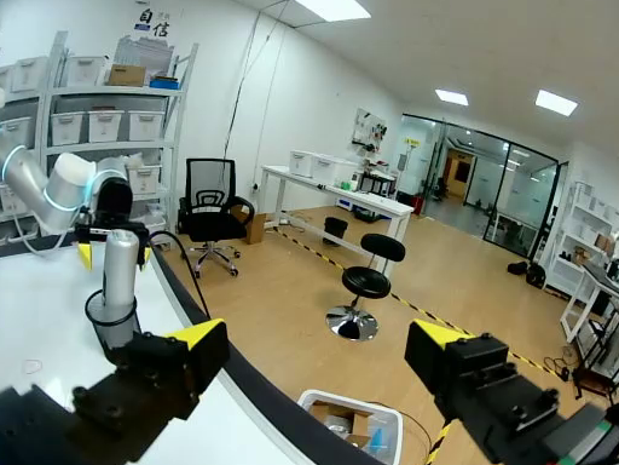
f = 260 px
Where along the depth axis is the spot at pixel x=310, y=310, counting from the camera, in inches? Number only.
68.9

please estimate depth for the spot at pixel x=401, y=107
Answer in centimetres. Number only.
522.6

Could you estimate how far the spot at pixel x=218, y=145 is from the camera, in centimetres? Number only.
250.0

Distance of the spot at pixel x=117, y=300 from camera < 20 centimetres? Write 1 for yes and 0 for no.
0

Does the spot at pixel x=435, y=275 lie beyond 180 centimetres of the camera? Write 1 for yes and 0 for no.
1

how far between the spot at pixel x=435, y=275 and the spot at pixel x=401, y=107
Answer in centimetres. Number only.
437.4

